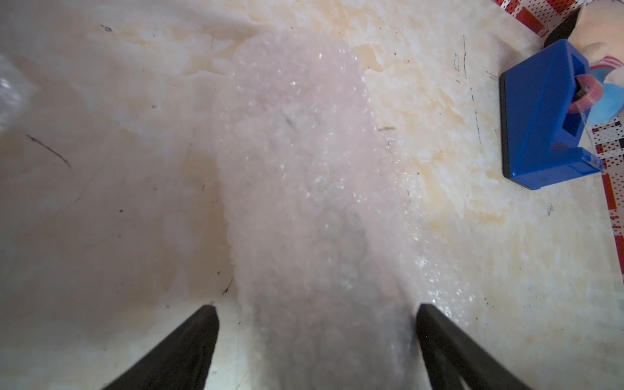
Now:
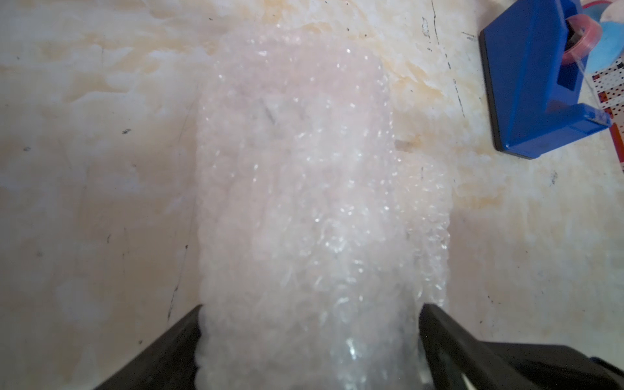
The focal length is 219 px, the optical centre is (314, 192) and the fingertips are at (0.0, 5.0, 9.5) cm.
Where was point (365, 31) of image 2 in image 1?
[408, 57]
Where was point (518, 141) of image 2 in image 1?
[524, 171]
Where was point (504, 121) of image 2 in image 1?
[513, 153]
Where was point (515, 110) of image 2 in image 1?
[524, 145]
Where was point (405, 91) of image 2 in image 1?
[434, 112]
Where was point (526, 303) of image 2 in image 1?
[515, 312]
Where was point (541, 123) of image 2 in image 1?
[545, 159]
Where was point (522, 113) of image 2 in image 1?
[530, 148]
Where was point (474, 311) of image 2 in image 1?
[471, 308]
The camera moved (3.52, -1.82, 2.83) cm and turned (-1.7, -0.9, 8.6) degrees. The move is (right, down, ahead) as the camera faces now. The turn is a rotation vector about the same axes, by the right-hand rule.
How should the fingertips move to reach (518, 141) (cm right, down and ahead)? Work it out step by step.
Same point in image 1: (524, 171)
Lens distortion: small
With the camera's turn undone = (524, 171) rotated by (1.7, 0.9, -8.6) degrees = (526, 132)
Parallax in y = 132 - 141 = -9 px, too small to triangulate
Depth by eye ≈ 21.5 cm
Right of the camera ≈ 20.1 cm
Down from the camera ≈ -4.7 cm
From the fingertips = (right, down, depth) - fingertips = (20.1, -4.7, 21.5) - (0.0, 5.0, 9.5) = (20.1, -9.7, 12.0) cm
Between the fingers? no
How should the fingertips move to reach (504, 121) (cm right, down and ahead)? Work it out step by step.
Same point in image 1: (513, 153)
Lens distortion: small
With the camera's turn undone = (513, 153) rotated by (1.7, 0.9, -8.6) degrees = (512, 115)
Parallax in x = 512 - 504 = 8 px, too small to triangulate
Depth by eye ≈ 22.5 cm
Right of the camera ≈ 19.6 cm
Down from the camera ≈ -6.9 cm
From the fingertips = (right, down, depth) - fingertips = (19.6, -6.9, 22.5) - (0.0, 5.0, 9.5) = (19.6, -11.9, 13.0) cm
Between the fingers? no
